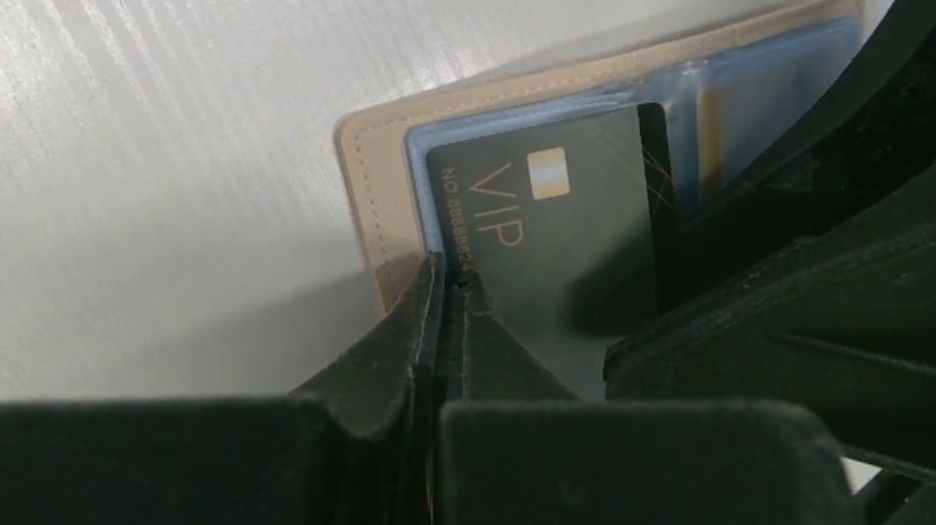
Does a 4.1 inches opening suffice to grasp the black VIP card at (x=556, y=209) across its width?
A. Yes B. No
A
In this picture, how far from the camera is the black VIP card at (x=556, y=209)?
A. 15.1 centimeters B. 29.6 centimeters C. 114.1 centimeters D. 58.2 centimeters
A
